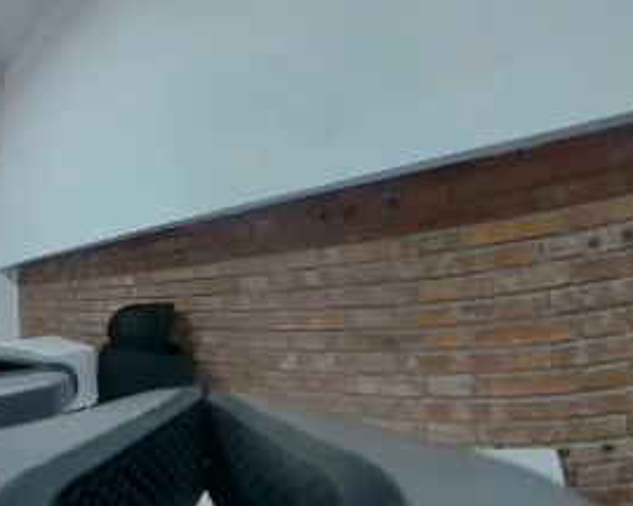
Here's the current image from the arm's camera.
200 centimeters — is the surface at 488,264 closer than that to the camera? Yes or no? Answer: yes
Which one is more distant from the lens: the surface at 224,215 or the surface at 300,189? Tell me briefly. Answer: That would be the surface at 224,215.
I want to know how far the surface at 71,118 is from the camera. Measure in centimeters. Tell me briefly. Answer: It's about 132.4 centimeters away.
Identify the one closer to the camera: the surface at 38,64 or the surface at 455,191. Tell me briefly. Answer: Looks like the surface at 455,191.
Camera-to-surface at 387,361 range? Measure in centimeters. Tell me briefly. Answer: It's 90.8 centimeters away.
